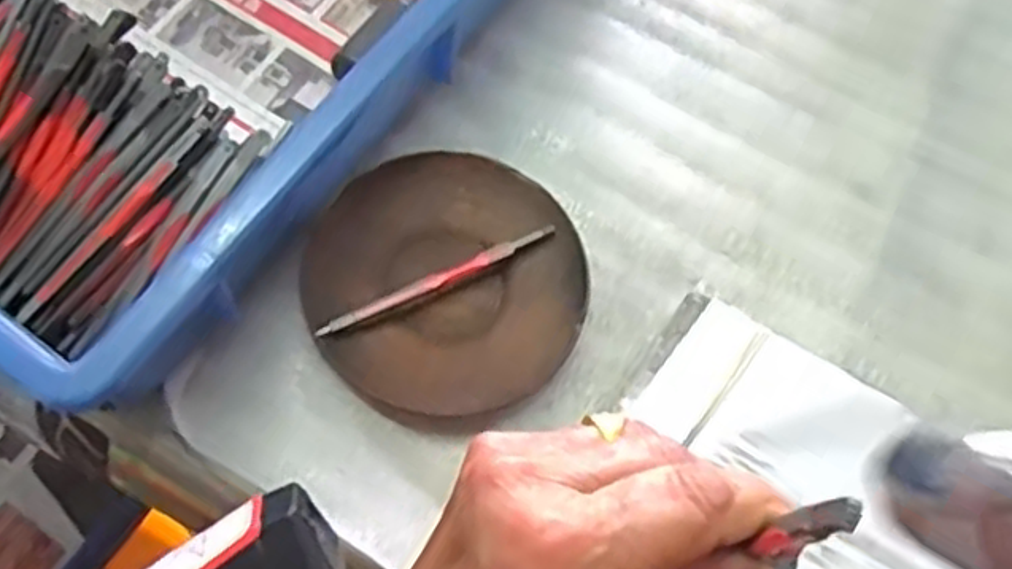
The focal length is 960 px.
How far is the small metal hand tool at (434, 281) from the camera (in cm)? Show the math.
Edge pixels: (316, 340), (556, 231)
Real span across the view ~ 11.0 cm
Span in the image = sqrt((556 - 316)**2 + (340 - 231)**2) = 264 px
Depth = focal length * real span / span in the image = 960 * 11.0 / 264 = 40.0 cm
